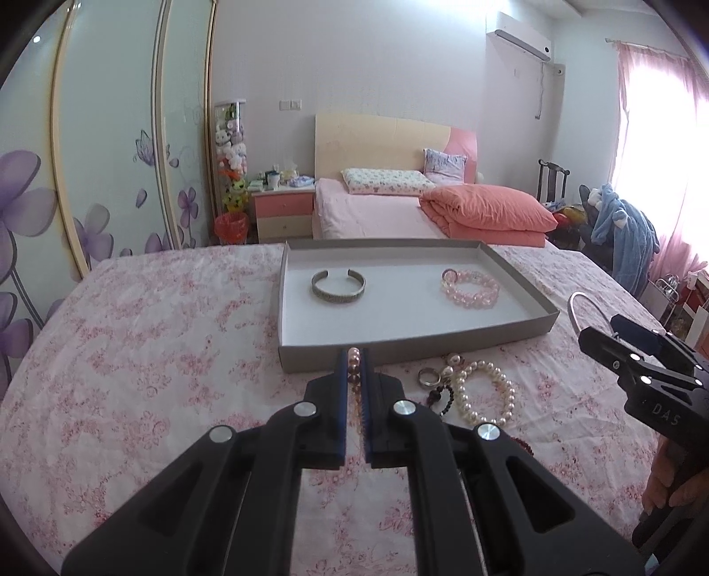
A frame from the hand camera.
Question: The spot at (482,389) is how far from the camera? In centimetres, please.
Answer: 22.2 centimetres

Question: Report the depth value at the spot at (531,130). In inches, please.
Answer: 84.1 inches

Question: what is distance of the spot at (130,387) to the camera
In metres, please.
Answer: 0.185 metres

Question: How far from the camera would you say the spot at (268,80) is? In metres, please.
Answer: 1.611 metres

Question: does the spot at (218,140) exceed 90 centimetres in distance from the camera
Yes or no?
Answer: yes

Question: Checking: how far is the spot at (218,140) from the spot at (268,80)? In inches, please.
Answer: 25.0 inches

